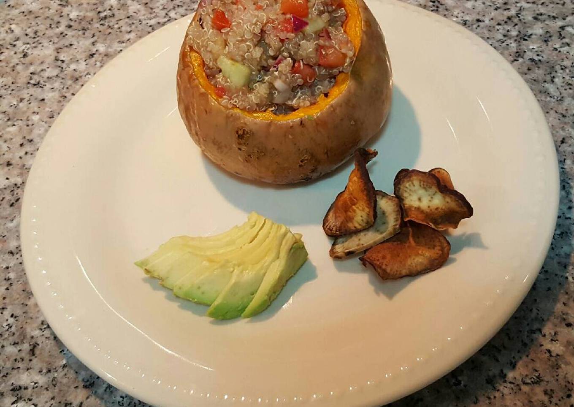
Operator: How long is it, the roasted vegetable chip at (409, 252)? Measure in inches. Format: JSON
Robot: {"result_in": 1.7}
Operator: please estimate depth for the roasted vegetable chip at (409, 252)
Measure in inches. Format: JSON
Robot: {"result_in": 15.1}
